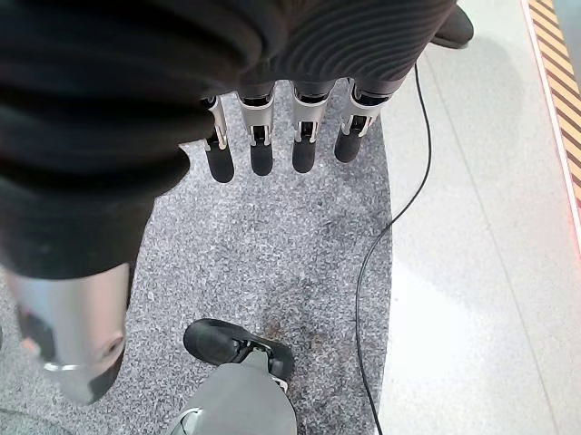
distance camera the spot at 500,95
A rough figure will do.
73cm
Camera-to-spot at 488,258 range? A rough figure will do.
59cm
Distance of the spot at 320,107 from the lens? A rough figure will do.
16cm
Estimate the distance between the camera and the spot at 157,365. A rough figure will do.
50cm
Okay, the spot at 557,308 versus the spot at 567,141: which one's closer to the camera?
The spot at 557,308
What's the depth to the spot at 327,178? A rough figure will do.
62cm
